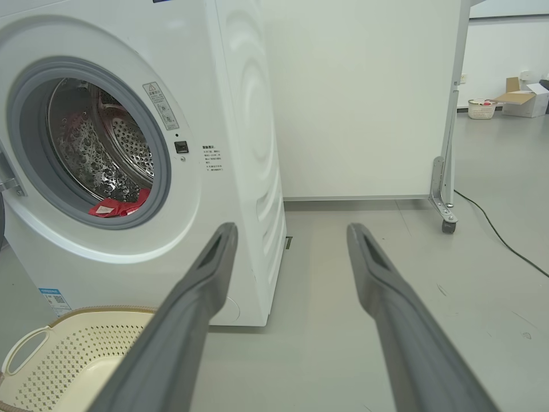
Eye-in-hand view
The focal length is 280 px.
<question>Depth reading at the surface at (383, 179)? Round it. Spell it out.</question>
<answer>one hundred one centimetres</answer>
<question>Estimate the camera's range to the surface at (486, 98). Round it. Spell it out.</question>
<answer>two hundred forty-four centimetres</answer>
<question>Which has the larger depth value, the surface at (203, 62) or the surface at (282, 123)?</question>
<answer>the surface at (282, 123)</answer>
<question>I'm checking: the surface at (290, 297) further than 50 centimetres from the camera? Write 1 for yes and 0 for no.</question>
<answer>1</answer>
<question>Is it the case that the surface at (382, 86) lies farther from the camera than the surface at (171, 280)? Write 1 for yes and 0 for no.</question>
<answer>1</answer>
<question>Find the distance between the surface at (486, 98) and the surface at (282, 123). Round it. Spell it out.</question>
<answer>two hundred forty-three centimetres</answer>
